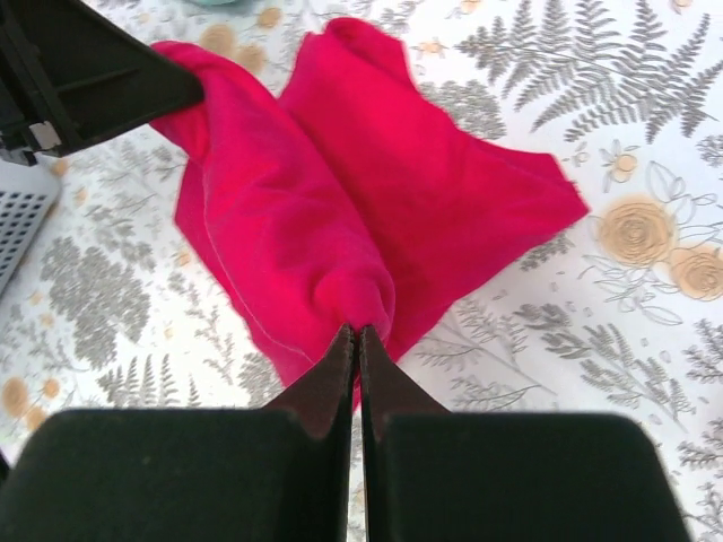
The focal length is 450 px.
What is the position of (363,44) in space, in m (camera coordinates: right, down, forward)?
(0.001, -0.168, 0.319)

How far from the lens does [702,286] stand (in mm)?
250

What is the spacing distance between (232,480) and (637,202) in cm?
29.7

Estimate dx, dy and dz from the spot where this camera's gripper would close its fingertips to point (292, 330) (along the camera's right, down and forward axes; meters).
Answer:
(-0.025, 0.001, 0.019)

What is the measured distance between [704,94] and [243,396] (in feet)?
1.214

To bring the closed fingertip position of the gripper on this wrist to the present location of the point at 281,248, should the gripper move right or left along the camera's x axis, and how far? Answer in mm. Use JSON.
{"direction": "left", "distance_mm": 30}

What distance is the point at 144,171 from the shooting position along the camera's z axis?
404mm

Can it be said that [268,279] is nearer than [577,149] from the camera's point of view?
Yes

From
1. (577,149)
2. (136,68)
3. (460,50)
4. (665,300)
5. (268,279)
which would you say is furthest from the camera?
(460,50)

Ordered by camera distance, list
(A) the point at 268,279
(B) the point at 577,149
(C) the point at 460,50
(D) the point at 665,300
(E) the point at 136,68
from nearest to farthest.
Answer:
(A) the point at 268,279, (E) the point at 136,68, (D) the point at 665,300, (B) the point at 577,149, (C) the point at 460,50

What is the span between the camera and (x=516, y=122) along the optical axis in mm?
291

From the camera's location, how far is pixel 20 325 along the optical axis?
17.92 inches

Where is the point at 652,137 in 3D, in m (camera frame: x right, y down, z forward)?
(0.174, -0.083, 0.263)

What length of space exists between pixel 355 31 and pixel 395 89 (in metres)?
0.058

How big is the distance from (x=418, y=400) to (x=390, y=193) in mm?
233

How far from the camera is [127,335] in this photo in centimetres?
40.2

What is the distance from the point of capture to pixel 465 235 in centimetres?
28.4

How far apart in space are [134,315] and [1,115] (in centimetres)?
27.1

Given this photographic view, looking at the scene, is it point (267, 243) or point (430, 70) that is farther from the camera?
point (430, 70)

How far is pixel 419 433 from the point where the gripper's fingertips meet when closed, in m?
0.116

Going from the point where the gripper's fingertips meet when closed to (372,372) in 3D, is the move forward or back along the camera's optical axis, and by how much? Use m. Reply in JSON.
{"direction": "back", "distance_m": 0.049}

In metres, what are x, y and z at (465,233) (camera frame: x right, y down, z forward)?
(0.067, -0.027, 0.284)

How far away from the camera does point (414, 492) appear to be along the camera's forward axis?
31 millimetres

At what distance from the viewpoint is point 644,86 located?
26.5 cm

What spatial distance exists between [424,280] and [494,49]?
164mm

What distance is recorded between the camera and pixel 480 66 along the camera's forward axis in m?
0.301

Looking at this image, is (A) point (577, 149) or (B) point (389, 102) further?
(B) point (389, 102)
